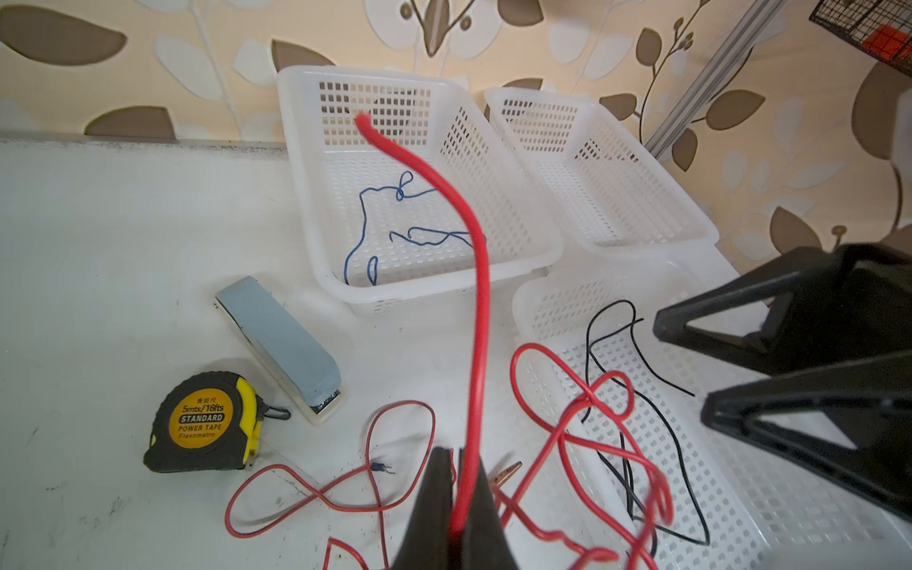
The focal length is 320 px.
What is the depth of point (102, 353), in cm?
28.1
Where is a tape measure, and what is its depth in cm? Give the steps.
Pixel: (207, 424)
Edge pixels: (167, 395), (247, 464)
Span in the image = sqrt((247 - 167)^2 + (464 - 395)^2) = 106 px
Actual span ≈ 8.0 cm
Depth = focal length * actual span / span in the image = 320 * 8.0 / 106 = 24.2 cm
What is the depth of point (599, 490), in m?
0.223
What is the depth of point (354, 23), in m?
0.417
